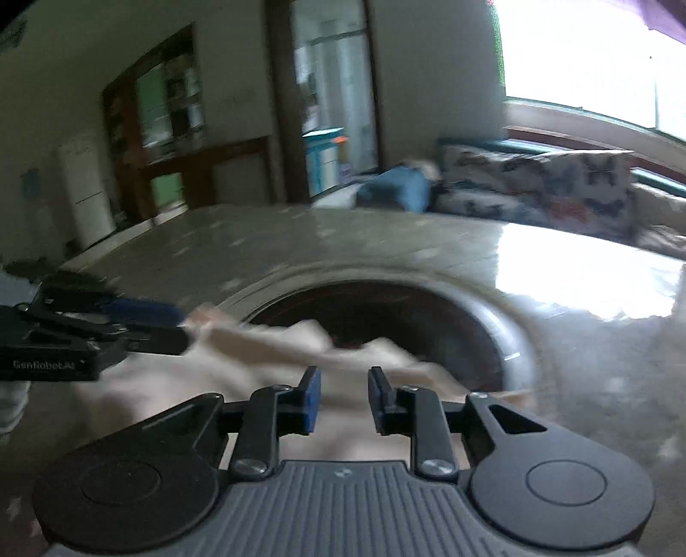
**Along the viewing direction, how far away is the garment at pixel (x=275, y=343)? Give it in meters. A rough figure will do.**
0.2

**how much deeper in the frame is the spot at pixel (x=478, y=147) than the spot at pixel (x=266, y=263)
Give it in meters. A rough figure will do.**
1.2

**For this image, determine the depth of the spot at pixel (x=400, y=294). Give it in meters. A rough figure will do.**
0.3

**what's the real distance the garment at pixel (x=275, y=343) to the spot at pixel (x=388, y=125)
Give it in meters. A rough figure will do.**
2.0

